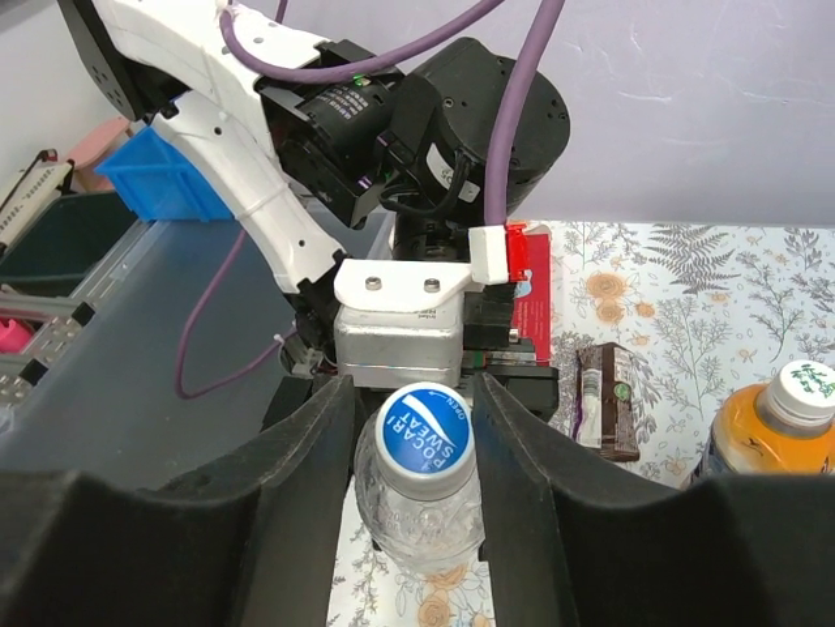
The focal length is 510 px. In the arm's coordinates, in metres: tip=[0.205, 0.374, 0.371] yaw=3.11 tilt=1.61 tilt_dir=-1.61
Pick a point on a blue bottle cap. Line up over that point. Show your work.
Blue bottle cap: pixel (424, 421)
Going straight down, the gripper lands at: (414, 387)
Gap right in the image ≈ 0.002 m
Gap up in the image ≈ -0.011 m
Image right, in the arm's axes = (cos(yaw), sin(yaw)) = (cos(3.11), sin(3.11)) = (-1.000, 0.032)
Image up, in the arm's axes = (-sin(yaw), cos(yaw)) = (-0.032, -1.000)
Move = gap right × image right + gap up × image up = 0.002 × (-1.000, 0.032) + (-0.011) × (-0.032, -1.000) = (-0.002, 0.011) m
Goal = tip + move = (0.205, 0.374) + (-0.002, 0.011) = (0.203, 0.385) m
Length of the move = √((-0.002)² + 0.011²) = 0.011 m
Lined up to begin with (within 0.02 m)? 0.011 < 0.02, so yes
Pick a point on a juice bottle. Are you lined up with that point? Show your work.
Juice bottle: pixel (773, 427)
Going straight down, the gripper lands at: (414, 387)
Gap right in the image ≈ 0.170 m
Gap up in the image ≈ 0.057 m (measured parallel to the ground, though from here the point appears below the landing spot)
Image right, in the arm's axes = (cos(yaw), sin(yaw)) = (cos(3.11), sin(3.11)) = (-1.000, 0.032)
Image up, in the arm's axes = (-sin(yaw), cos(yaw)) = (-0.032, -1.000)
Move = gap right × image right + gap up × image up = 0.170 × (-1.000, 0.032) + 0.057 × (-0.032, -1.000) = (-0.172, -0.052) m
Goal = tip + move = (0.205, 0.374) + (-0.172, -0.052) = (0.033, 0.322) m
Length of the move = √((-0.172)² + (-0.052)²) = 0.180 m
Lined up (within 0.02 m)? 0.180 ≥ 0.02, so no
